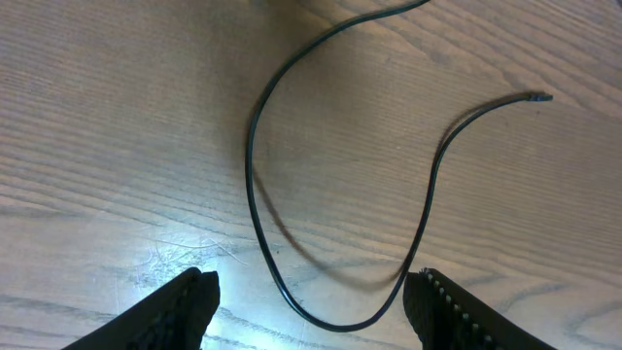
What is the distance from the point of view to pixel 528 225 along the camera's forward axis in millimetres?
311

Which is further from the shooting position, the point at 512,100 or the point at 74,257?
the point at 512,100

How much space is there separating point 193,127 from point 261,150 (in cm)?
5.4

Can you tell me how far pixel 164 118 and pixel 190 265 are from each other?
113mm

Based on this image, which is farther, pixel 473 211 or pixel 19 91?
pixel 473 211

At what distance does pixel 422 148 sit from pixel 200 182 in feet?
0.624

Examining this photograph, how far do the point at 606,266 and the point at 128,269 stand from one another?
0.464 metres

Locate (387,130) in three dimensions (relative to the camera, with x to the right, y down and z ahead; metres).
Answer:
(0.064, -0.039, 0.274)

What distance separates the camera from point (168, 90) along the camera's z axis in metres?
0.234

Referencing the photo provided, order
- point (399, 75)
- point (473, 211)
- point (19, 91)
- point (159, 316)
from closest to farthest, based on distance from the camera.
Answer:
point (159, 316)
point (19, 91)
point (399, 75)
point (473, 211)

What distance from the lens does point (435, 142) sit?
11.22 inches

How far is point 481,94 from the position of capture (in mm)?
294

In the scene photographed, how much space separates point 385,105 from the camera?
0.895ft

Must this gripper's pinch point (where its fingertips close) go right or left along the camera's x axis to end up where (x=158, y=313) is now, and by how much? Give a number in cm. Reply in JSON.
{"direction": "left", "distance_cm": 3.2}

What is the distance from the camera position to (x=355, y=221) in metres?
0.270

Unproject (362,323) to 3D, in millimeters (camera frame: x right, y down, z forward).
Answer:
(44, 129, 274)

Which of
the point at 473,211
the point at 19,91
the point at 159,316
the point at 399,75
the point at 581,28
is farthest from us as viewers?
the point at 581,28

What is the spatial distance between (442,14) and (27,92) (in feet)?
1.087

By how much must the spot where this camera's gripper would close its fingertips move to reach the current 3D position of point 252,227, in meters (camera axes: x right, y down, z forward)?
(-0.047, 0.008, 0.156)

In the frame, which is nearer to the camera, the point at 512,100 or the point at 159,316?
the point at 159,316

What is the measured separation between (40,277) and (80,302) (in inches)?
1.24

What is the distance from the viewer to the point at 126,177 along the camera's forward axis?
0.752 feet

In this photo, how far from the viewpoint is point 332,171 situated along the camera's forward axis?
264 mm

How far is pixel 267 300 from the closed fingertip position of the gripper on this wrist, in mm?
178

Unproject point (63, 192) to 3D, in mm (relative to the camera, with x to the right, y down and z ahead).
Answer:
(-176, 12, 220)

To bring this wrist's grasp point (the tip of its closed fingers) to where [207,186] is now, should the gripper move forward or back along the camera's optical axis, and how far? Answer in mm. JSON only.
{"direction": "forward", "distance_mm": 147}

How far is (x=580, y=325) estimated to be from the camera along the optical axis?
1.082ft
